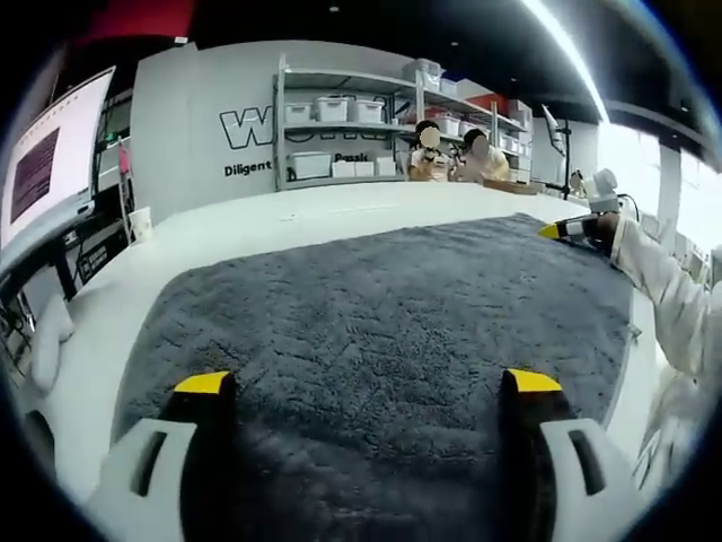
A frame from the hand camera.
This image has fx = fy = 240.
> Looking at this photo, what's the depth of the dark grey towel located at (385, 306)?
I'd estimate 0.174 m.
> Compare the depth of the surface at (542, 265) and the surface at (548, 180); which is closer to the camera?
That would be the surface at (542, 265).
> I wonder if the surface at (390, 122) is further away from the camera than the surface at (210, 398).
Yes
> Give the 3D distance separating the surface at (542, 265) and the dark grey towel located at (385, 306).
About 0.212 m, straight-line.
